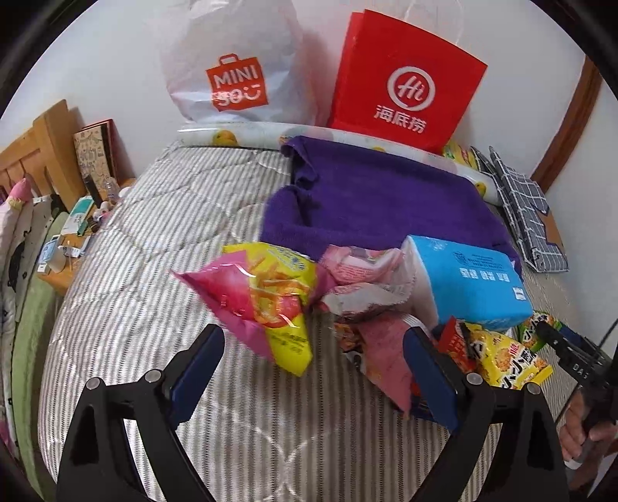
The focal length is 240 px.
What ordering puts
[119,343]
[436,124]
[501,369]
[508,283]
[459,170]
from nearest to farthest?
[501,369] → [119,343] → [508,283] → [436,124] → [459,170]

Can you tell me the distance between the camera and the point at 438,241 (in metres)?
0.197

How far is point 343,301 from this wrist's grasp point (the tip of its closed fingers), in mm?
32

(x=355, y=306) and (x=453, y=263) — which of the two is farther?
(x=453, y=263)

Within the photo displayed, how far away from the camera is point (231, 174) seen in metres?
0.300

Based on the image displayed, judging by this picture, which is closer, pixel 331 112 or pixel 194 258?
pixel 194 258

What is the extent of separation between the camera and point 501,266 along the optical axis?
0.197 metres

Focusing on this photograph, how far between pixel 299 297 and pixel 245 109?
0.324 metres

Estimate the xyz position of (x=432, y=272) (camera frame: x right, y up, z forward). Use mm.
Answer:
(94, -8, 172)

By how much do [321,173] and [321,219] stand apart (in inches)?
3.99

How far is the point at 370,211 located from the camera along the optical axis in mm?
294

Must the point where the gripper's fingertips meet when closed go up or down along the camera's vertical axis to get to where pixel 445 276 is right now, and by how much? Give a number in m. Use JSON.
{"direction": "up", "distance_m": 0.024}

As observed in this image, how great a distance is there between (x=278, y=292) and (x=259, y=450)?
0.376 feet

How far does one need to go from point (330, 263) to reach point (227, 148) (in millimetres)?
285

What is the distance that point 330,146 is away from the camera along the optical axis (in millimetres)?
334

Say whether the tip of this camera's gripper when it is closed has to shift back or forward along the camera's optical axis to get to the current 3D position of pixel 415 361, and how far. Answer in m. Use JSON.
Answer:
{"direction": "back", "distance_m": 0.035}

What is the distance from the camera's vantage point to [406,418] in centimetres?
15.1

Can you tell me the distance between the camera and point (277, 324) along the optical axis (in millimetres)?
146

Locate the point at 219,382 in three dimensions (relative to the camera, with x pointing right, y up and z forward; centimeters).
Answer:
(-6.9, -8.8, 14.8)

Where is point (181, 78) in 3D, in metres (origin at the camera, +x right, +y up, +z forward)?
(-0.217, 0.300, 0.252)

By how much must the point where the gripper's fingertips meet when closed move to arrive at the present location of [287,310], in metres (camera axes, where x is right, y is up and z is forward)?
(-0.017, 0.004, 0.018)

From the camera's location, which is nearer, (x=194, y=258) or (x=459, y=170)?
(x=194, y=258)

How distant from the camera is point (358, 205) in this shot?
0.296m

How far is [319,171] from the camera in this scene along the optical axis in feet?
1.077

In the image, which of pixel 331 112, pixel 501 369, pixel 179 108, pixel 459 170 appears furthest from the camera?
pixel 331 112

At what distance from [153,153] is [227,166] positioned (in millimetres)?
392

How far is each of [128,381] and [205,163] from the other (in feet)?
1.000
